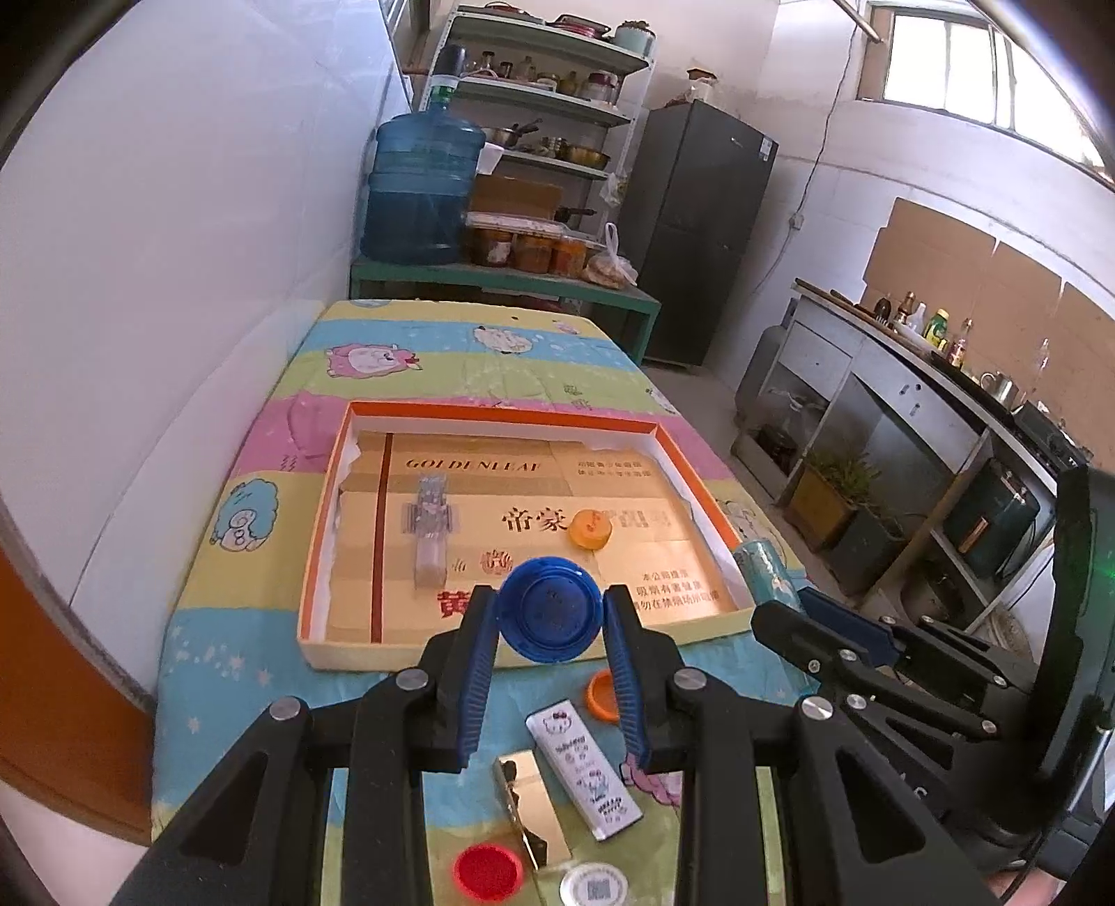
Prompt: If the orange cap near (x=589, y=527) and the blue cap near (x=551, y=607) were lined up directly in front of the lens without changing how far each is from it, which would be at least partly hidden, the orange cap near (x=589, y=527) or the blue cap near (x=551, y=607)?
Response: The orange cap

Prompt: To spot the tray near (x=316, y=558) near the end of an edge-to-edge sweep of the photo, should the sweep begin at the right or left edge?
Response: Right

